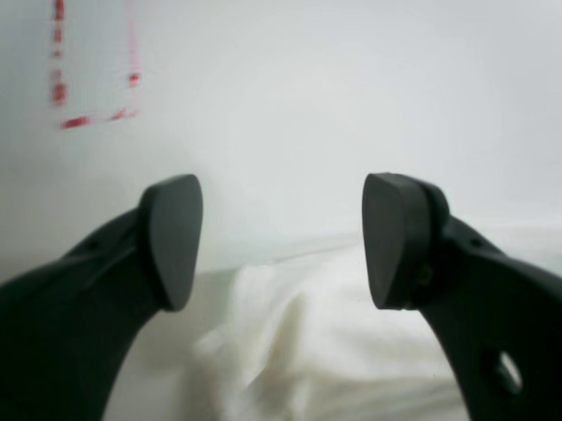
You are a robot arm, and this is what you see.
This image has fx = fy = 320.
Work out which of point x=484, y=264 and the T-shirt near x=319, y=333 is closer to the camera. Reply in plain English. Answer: I'd say point x=484, y=264.
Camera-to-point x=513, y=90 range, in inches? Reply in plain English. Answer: Close to 9.8 in.
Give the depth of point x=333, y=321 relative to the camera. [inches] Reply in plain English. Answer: Roughly 9.5 in from the viewpoint.
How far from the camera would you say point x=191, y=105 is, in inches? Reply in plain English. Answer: Around 12.2 in.
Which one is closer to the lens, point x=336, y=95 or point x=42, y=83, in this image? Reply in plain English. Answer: It looks like point x=336, y=95 is nearer.
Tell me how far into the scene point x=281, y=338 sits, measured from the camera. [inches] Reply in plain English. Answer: The depth is 9.7 in.
